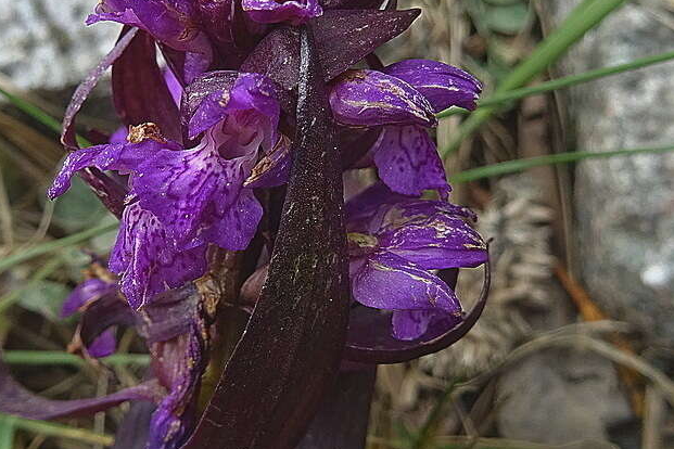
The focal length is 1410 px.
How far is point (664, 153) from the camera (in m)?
0.216
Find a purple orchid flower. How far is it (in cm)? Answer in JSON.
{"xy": [404, 117], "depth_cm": 14.1}
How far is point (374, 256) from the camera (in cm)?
15.0
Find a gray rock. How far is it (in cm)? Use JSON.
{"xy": [564, 413], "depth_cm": 21.4}
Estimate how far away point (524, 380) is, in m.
0.216
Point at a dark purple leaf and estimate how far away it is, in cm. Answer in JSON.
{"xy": [268, 349], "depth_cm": 14.4}
